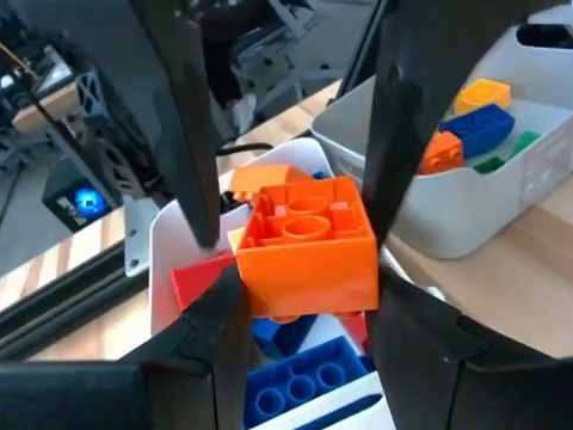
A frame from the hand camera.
If the gripper's fingertips can travel only 50 centimeters, is the blue block at (x=482, y=127) out of reach? Reply YES or NO.
NO
If the gripper were moved to the right, would it end up farther from the white tray at (x=570, y=83)? Reply YES or NO.
NO
The orange block at (x=307, y=251) is the destination. Which way should the blue block at (x=482, y=127) be pushed: left or right?
Left
To get to the white tray at (x=570, y=83), does the orange block at (x=307, y=251) need to travel up or down in the frame?
Up
to bring the orange block at (x=307, y=251) to the blue block at (x=482, y=127), closer to camera or farther from camera?
Farther
Suppose the gripper extends 50 centimeters forward. Do the fingertips end up beyond the point level with the white tray at (x=570, y=83)? Reply YES or NO.
YES
